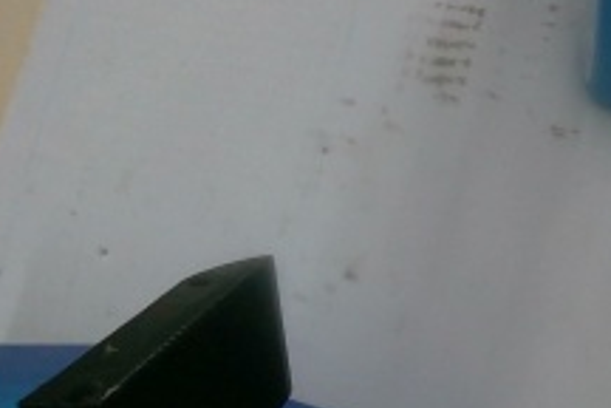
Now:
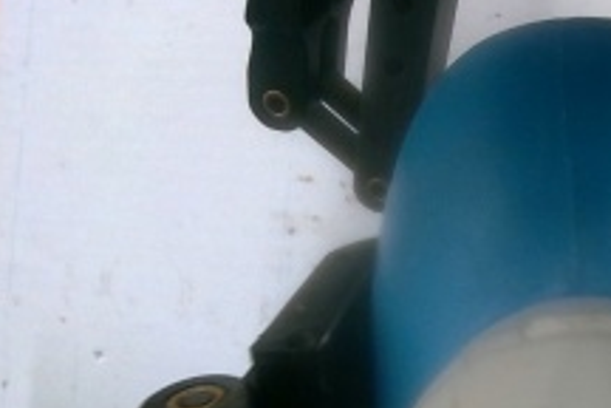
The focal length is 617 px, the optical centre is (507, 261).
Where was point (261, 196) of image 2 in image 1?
[300, 114]
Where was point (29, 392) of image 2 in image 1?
[22, 283]
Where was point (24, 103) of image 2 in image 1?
out of view
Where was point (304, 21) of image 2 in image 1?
moved
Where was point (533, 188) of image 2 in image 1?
out of view
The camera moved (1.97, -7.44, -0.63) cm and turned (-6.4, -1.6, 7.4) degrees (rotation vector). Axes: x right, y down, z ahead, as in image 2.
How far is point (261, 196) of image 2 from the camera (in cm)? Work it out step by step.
In image 1: (300, 114)
Lens distortion: small
Without the rotation = (300, 114) rotated by (6.4, 1.6, -7.4) degrees = (291, 69)
Shift in y = 69 - 196 = -127 px
Pixels from centre = 69 - 261 = -192 px
Depth = (focal length · move down - pixels from centre · move ahead) / shift = (617 · (-7.44) - (-192) · (-0.63)) / (-127) = (-4590.48 - 120.96) / (-127) = -4711.44 / (-127) = 37.1 cm
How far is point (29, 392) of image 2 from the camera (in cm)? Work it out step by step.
In image 1: (22, 283)
Lens distortion: small
Without the rotation = (22, 283) rotated by (6.4, 1.6, -7.4) degrees = (53, 274)
Shift in y = 274 - 392 = -118 px
Pixels from centre = 274 - 261 = 13 px
Depth = (focal length · move down - pixels from centre · move ahead) / shift = (617 · (-7.44) - 13 · (-0.63)) / (-118) = (-4590.48 - (-8.19)) / (-118) = -4582.29 / (-118) = 38.8 cm
